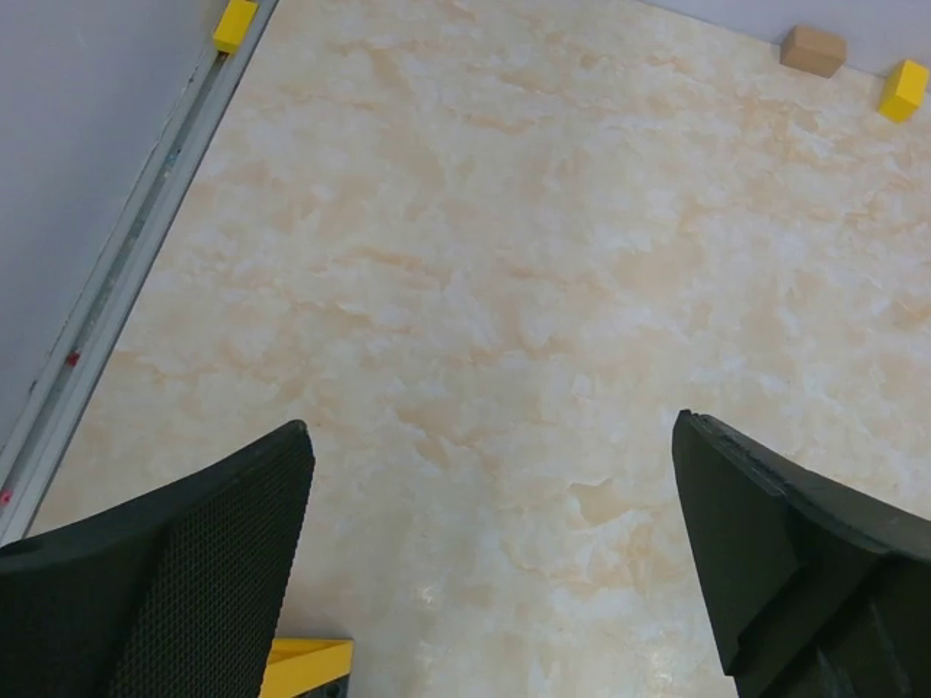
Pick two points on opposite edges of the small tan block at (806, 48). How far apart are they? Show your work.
Actual size ≈ 5.8 cm
Opposite edges: (782, 41), (843, 60)
Apparent size = √((843 − 782)² + (60 − 41)²) = 64 px
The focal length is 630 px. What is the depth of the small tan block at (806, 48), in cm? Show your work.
Depth = focal length × actual size / apparent size = 630 × 5.8 / 64 = 57.1 cm
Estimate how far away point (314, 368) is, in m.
0.412
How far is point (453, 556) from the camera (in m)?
0.386
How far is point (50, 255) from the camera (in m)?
0.405
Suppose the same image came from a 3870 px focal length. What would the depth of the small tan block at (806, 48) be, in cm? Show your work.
Depth = focal length × actual size / apparent size = 3870 × 5.8 / 64 = 350.7 cm
